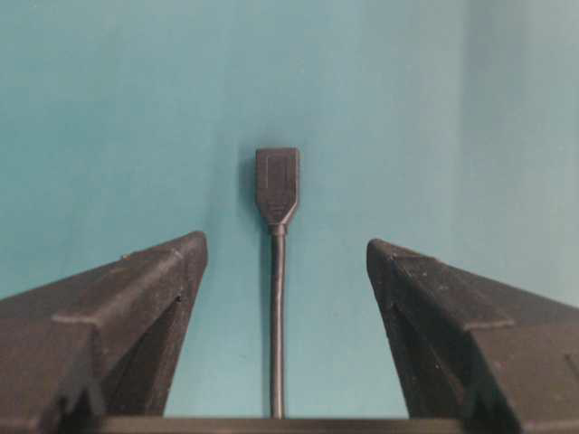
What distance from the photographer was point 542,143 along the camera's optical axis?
24.4cm

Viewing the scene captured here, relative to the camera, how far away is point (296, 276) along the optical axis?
9.14 inches

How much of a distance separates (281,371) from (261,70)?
0.123 m

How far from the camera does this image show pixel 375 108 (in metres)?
0.241

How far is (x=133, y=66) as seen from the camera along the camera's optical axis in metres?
0.238

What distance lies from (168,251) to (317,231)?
118 millimetres

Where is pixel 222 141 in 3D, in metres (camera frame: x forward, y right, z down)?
(0.236, -0.024, -0.030)

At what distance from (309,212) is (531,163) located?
0.316ft

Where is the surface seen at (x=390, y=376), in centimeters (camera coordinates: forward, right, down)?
(23.0, 4.4, 6.5)

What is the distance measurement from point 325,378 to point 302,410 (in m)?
0.015

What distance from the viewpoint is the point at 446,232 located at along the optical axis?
0.777 feet

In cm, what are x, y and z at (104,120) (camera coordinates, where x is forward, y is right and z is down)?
(23.4, -7.2, -3.8)

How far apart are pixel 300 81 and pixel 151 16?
6.8cm

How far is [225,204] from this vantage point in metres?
0.234

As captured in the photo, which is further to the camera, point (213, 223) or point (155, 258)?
point (213, 223)

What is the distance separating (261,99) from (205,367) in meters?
0.111

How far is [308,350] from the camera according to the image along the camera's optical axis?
0.754ft

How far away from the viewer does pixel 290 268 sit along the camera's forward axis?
233 mm

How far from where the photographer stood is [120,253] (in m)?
0.229

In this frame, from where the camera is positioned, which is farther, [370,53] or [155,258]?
[370,53]
